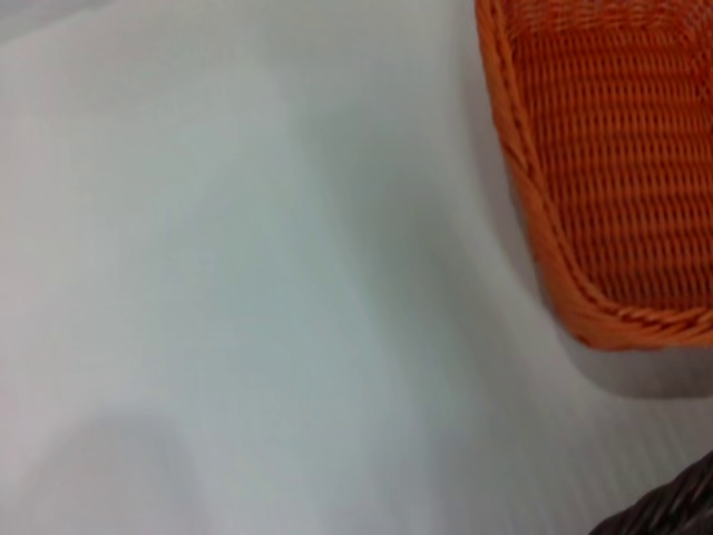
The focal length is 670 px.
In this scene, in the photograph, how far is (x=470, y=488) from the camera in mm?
332

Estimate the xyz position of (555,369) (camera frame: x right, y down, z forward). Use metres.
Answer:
(0.102, 0.054, 0.363)

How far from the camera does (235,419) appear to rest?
1.118ft

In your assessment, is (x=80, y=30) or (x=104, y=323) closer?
(x=104, y=323)

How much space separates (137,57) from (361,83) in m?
0.147

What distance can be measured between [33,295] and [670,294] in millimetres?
346

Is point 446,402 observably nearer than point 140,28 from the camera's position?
Yes

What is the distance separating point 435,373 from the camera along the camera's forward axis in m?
0.358

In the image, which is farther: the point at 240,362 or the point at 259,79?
the point at 259,79

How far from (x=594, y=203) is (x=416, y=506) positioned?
0.203 m

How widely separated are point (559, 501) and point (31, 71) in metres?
0.402

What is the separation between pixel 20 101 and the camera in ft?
1.384

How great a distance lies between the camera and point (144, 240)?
38.3 centimetres

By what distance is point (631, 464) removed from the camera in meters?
0.342

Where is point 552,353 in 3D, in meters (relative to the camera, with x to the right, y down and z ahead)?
(0.102, 0.046, 0.367)

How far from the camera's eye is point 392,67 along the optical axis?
45.2 centimetres

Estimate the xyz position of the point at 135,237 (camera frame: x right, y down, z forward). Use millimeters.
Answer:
(-129, -18, 383)

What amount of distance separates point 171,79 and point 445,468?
293mm

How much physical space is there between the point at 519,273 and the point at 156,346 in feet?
0.670

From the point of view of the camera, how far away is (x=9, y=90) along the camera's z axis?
425 millimetres

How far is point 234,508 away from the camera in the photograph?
0.322 meters
